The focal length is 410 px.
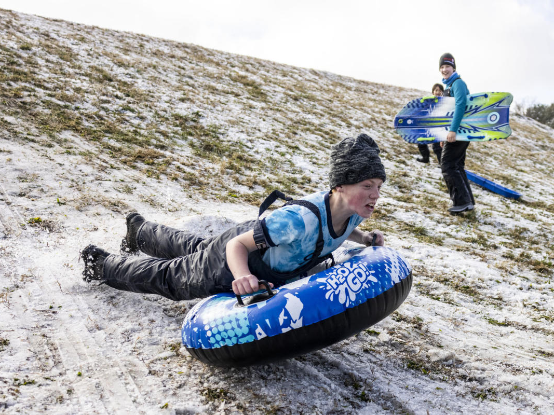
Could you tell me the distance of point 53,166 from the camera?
19.2 feet

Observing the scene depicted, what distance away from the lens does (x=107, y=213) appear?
5.01 metres

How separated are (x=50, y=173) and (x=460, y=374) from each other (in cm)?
543

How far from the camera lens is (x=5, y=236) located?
4.00 meters

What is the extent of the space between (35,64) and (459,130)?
371 inches

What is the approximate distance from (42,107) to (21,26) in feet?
19.4

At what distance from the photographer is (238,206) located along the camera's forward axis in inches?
243

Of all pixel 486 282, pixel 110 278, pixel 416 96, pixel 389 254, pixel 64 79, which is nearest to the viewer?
pixel 389 254

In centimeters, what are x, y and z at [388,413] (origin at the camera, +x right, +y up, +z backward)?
(66, -122, -245)

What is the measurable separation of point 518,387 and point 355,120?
1123 centimetres

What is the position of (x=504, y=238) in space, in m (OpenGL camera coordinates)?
(3.58, -0.48, -6.49)

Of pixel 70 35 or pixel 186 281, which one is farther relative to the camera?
pixel 70 35

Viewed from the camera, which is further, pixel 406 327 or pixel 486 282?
pixel 486 282

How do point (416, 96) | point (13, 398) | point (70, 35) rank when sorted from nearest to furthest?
point (13, 398)
point (70, 35)
point (416, 96)

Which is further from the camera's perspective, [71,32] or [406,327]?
[71,32]

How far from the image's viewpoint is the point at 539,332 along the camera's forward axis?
12.5 feet

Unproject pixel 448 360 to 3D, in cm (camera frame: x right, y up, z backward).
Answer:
(129, -115, -310)

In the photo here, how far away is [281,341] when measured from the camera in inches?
89.7

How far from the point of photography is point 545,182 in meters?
11.7

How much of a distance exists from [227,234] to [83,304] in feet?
4.34

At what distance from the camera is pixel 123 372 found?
8.15 feet

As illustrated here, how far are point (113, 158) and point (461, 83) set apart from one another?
591 centimetres

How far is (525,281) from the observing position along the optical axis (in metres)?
4.95
